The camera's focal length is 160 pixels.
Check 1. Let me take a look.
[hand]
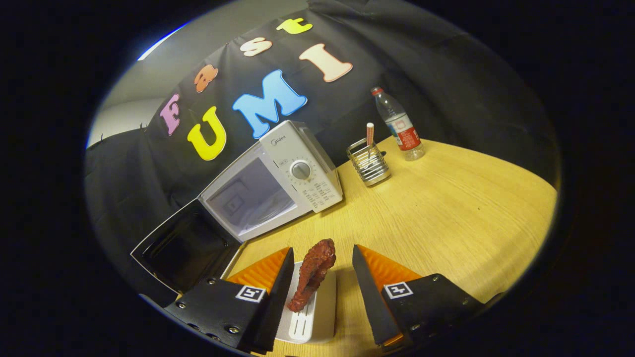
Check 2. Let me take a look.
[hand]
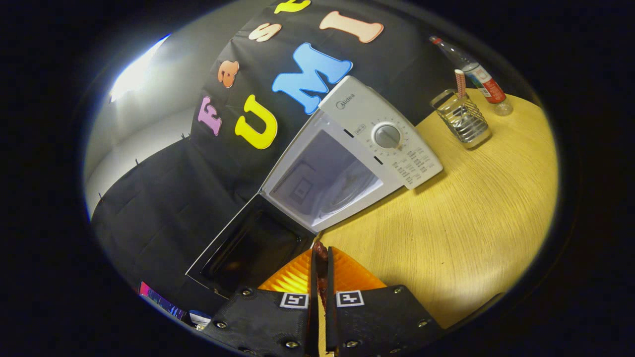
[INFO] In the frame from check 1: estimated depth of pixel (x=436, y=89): 15.4 inches.
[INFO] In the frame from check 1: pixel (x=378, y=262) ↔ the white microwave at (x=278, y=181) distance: 11.6 inches.
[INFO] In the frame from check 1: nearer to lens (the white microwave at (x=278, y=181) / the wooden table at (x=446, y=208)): The wooden table.
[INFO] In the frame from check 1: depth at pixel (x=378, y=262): 4.1 inches.
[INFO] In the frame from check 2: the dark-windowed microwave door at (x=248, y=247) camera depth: 12.7 inches.
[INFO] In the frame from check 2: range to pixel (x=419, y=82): 14.1 inches.
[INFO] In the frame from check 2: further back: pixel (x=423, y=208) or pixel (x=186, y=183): Pixel (x=186, y=183).
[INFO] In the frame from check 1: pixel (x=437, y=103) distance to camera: 17.4 inches.
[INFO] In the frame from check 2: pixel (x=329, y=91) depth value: 22.2 inches.
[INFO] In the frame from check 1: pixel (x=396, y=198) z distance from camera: 10.7 inches.
